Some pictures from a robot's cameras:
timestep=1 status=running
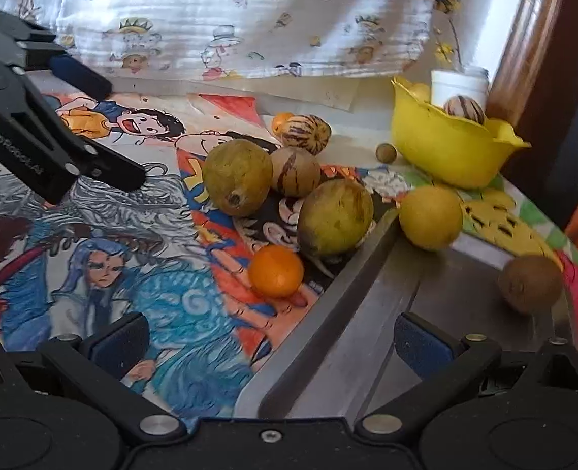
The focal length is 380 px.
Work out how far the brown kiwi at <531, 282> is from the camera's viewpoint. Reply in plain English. Maybe 25.1 cm.
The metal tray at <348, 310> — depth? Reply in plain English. Its depth is about 23.4 cm.
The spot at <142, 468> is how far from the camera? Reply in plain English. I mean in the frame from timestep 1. Estimated at 4.4 cm.
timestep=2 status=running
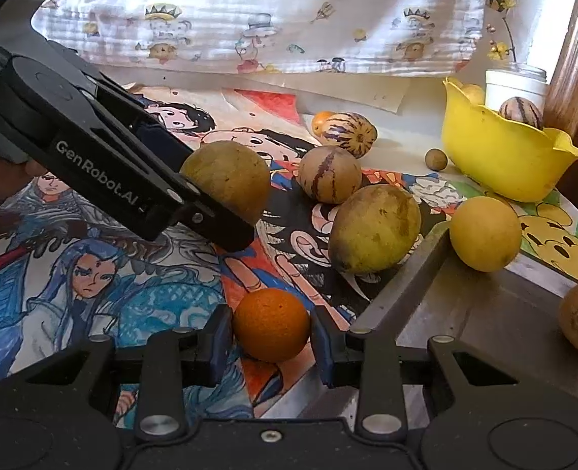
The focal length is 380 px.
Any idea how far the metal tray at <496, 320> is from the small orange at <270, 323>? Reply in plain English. 17.2 cm or so.
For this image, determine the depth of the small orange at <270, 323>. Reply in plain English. That's 13.7 cm.
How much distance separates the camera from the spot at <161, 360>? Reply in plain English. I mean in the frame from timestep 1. That's 17.4 cm.
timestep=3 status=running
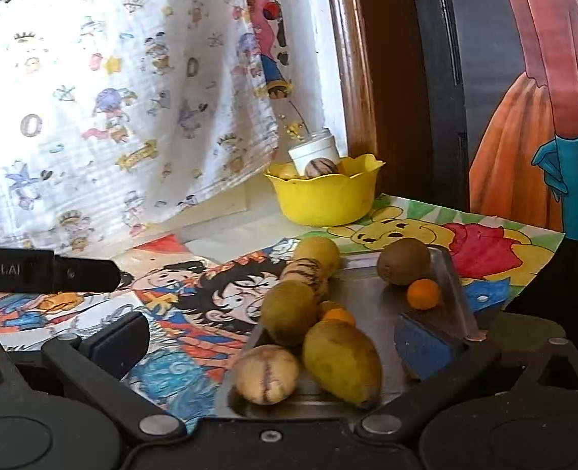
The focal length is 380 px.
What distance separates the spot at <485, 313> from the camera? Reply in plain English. Around 31.7 cm.
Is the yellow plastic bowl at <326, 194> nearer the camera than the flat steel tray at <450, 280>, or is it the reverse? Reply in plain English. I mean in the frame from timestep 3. That would be the flat steel tray.
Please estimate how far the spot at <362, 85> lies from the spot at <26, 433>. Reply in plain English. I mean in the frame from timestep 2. It comes to 50.5 cm.
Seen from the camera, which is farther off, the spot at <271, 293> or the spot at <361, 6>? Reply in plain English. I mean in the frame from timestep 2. The spot at <361, 6>, I'd say.
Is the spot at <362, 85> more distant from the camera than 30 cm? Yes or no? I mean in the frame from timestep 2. Yes.
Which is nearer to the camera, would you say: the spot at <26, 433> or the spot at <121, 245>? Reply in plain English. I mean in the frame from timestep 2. The spot at <26, 433>, it seems.
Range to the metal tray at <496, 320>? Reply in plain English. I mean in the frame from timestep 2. 22.4 cm from the camera.
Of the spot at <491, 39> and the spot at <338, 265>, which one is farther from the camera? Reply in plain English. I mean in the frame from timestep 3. The spot at <491, 39> sits farther back.
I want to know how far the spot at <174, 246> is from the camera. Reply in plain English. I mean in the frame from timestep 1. Its depth is about 24.2 cm.
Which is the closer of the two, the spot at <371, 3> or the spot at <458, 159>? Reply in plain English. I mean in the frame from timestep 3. The closer one is the spot at <371, 3>.
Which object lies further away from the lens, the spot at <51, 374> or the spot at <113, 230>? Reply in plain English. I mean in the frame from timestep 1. It would be the spot at <113, 230>.
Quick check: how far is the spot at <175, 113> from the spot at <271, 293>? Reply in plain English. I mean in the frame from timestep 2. Close to 30.1 cm.
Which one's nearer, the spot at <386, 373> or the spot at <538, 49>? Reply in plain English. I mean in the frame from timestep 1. The spot at <386, 373> sits closer.
